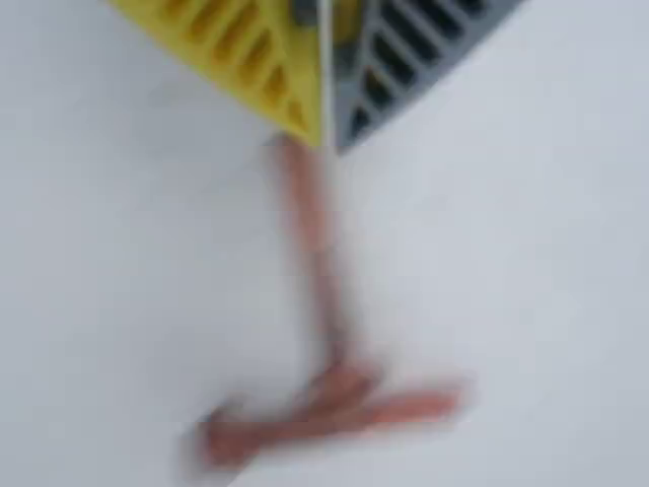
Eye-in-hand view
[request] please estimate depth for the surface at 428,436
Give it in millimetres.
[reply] 204
